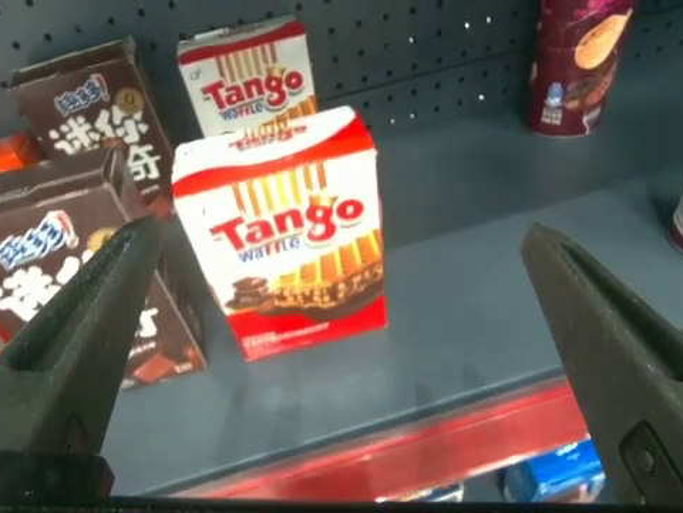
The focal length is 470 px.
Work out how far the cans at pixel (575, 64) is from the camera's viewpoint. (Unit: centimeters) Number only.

39.8

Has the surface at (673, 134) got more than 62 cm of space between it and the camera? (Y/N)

N

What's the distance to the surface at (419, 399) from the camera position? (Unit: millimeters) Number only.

276

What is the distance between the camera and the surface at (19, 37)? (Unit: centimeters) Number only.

32.4

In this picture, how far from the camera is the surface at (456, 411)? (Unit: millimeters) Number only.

270

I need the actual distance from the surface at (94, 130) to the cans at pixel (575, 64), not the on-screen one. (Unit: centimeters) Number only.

38.8

